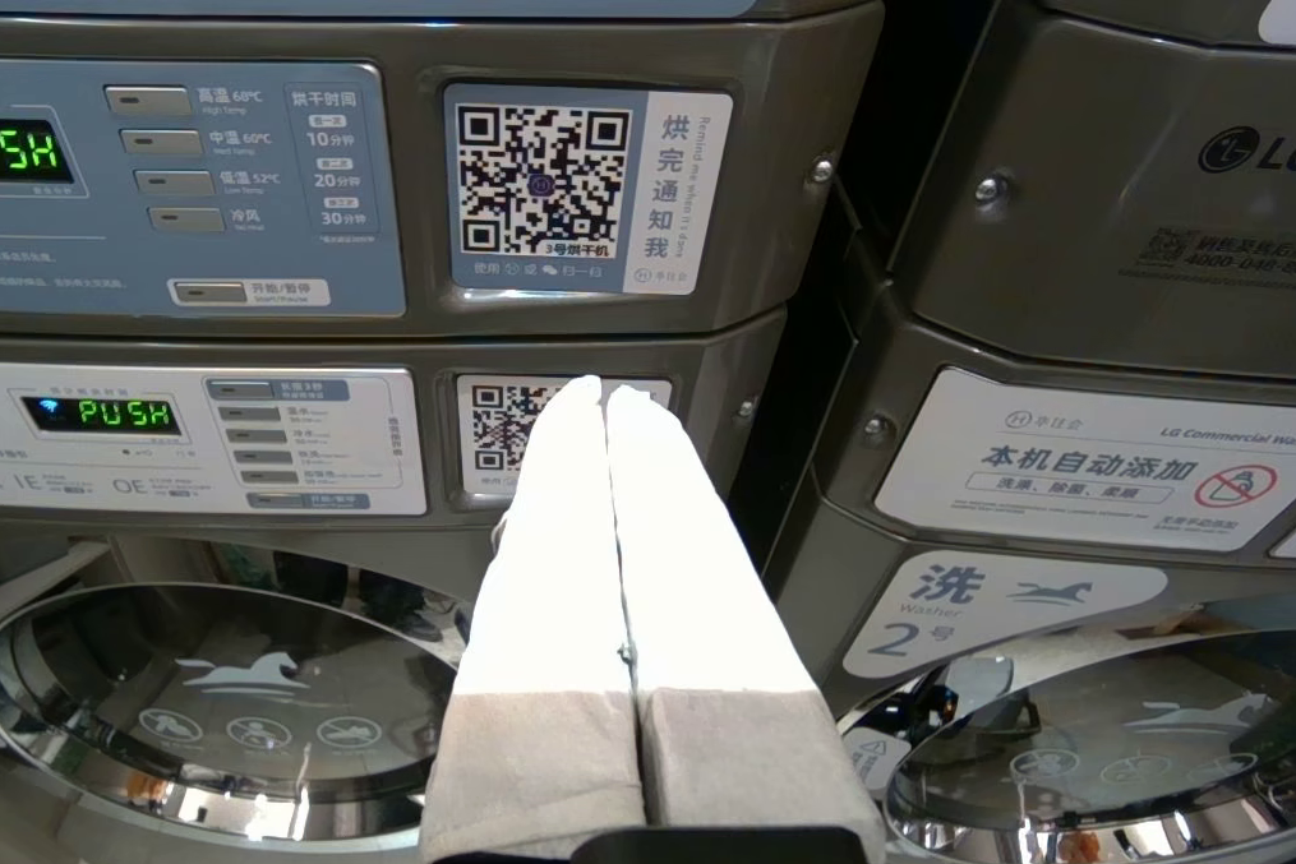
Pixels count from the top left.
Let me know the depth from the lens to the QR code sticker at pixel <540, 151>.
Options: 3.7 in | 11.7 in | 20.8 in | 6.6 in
11.7 in

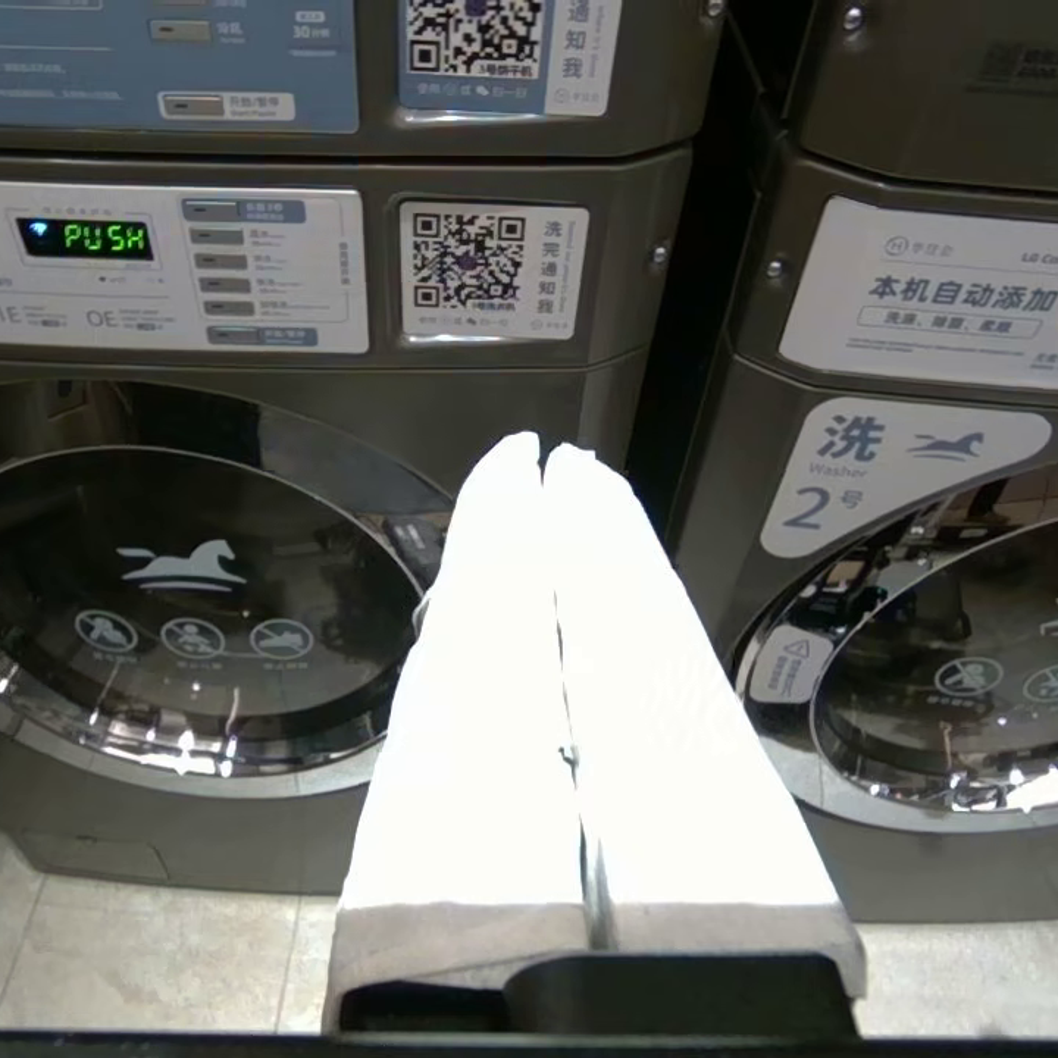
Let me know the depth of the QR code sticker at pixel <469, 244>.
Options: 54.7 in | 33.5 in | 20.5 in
20.5 in

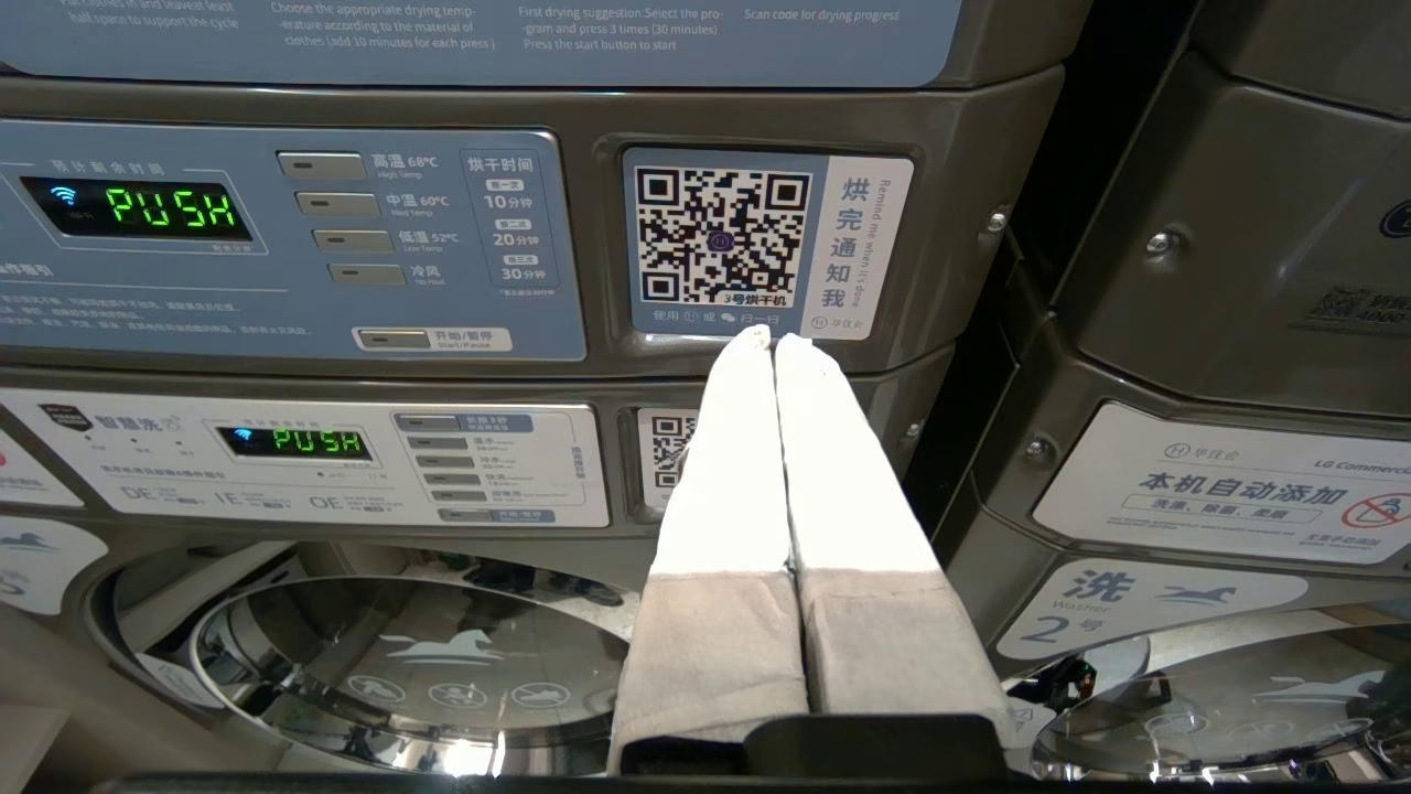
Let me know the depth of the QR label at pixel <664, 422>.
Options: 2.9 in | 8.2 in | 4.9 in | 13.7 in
13.7 in

